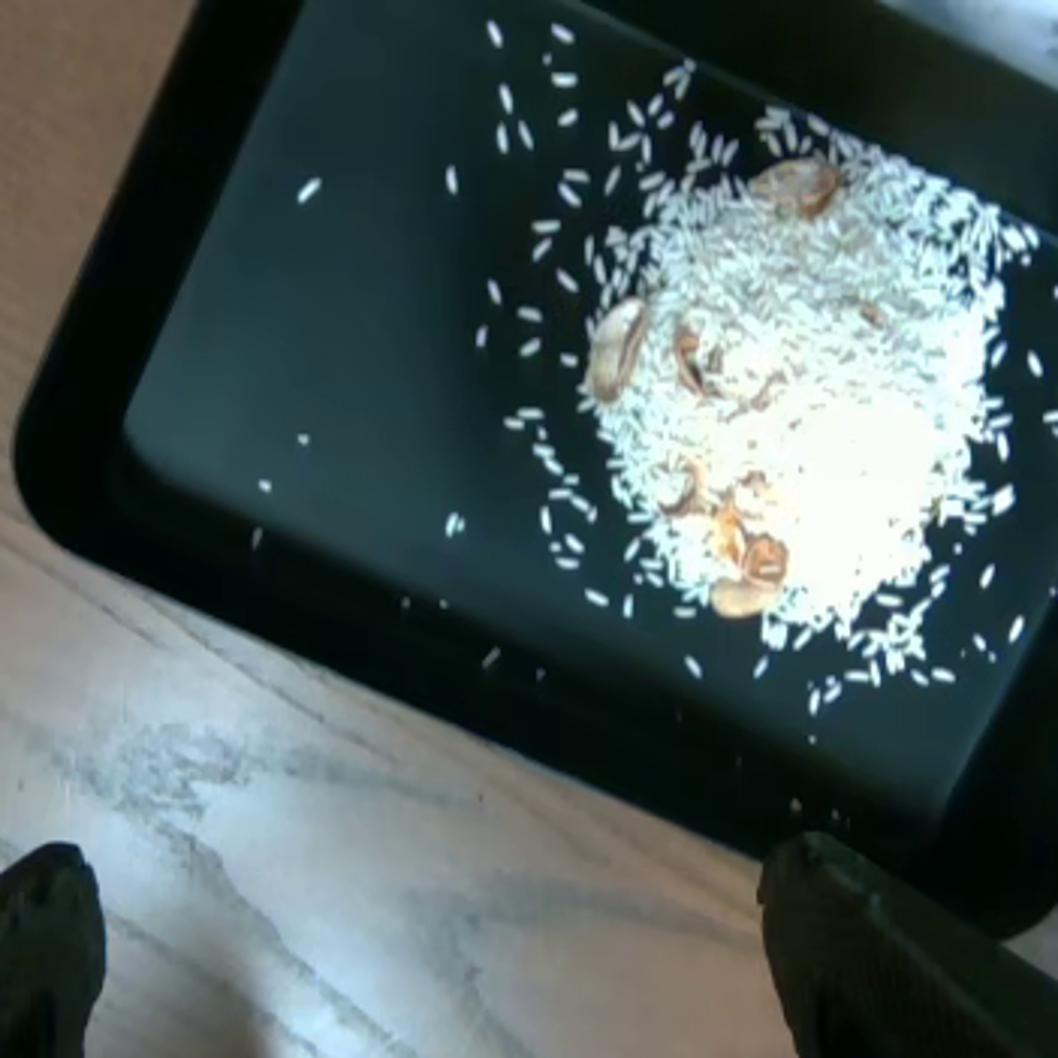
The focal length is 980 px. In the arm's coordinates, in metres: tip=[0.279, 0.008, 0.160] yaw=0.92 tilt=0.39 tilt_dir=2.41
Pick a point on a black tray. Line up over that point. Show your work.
Black tray: at (103, 393)
Spot straight below the gripper: (397, 629)
Gap right in the image ≈ -0.074 m
Gap up in the image ≈ 0.059 m
Image right, in the arm's axes = (cos(yaw), sin(yaw)) = (cos(0.92), sin(0.92)) = (0.606, 0.796)
Image up, in the arm's axes = (-sin(yaw), cos(yaw)) = (-0.796, 0.606)
Move = gap right × image right + gap up × image up = -0.074 × (0.606, 0.796) + 0.059 × (-0.796, 0.606) = (-0.092, -0.023) m
New position = tip + move = (0.279, 0.008) + (-0.092, -0.023) = (0.187, -0.015) m
Length of the move = √((-0.092)² + (-0.023)²) = 0.095 m
Already lined up (within 0.02 m)? 0.095 ≥ 0.02, so no
